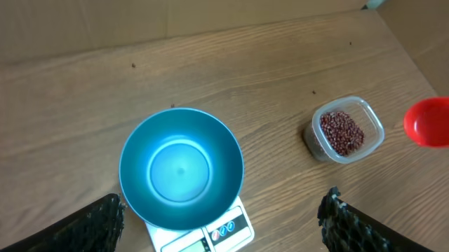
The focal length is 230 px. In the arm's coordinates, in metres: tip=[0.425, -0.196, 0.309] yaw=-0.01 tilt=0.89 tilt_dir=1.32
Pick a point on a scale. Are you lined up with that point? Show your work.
Scale: pixel (226, 234)
Spot straight below the gripper: (172, 217)
Gap right in the image ≈ 0.091 m
Gap up in the image ≈ -0.024 m
Image right, in the arm's axes = (cos(yaw), sin(yaw)) = (cos(-0.01), sin(-0.01)) = (1.000, -0.010)
Image up, in the arm's axes = (-sin(yaw), cos(yaw)) = (0.010, 1.000)
Move = gap right × image right + gap up × image up = 0.091 × (1.000, -0.010) + (-0.024) × (0.010, 1.000) = (0.091, -0.025) m
New position = tip + move = (0.425, -0.196) + (0.091, -0.025) = (0.516, -0.221) m
Distance to move = √(0.091² + (-0.025)²) = 0.094 m
Lined up (within 0.02 m)? 0.094 ≥ 0.02, so no
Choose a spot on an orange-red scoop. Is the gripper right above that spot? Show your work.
Orange-red scoop: pixel (426, 119)
Spot straight below the gripper: (172, 217)
Gap right in the image ≈ 0.295 m
Gap up in the image ≈ 0.117 m
Image right, in the arm's axes = (cos(yaw), sin(yaw)) = (cos(-0.01), sin(-0.01)) = (1.000, -0.010)
Image up, in the arm's axes = (-sin(yaw), cos(yaw)) = (0.010, 1.000)
Move = gap right × image right + gap up × image up = 0.295 × (1.000, -0.010) + 0.117 × (0.010, 1.000) = (0.296, 0.114) m
New position = tip + move = (0.425, -0.196) + (0.296, 0.114) = (0.721, -0.082) m
Distance to move = √(0.296² + 0.114²) = 0.317 m
Lined up (within 0.02 m)? 0.317 ≥ 0.02, so no
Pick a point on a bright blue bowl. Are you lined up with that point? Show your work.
Bright blue bowl: pixel (181, 169)
Spot straight below the gripper: (172, 217)
Gap right in the image ≈ 0.008 m
Gap up in the image ≈ 0.074 m
Image right, in the arm's axes = (cos(yaw), sin(yaw)) = (cos(-0.01), sin(-0.01)) = (1.000, -0.010)
Image up, in the arm's axes = (-sin(yaw), cos(yaw)) = (0.010, 1.000)
Move = gap right × image right + gap up × image up = 0.008 × (1.000, -0.010) + 0.074 × (0.010, 1.000) = (0.009, 0.074) m
New position = tip + move = (0.425, -0.196) + (0.009, 0.074) = (0.434, -0.122) m
Distance to move = √(0.009² + 0.074²) = 0.075 m
Lined up (within 0.02 m)? 0.075 ≥ 0.02, so no
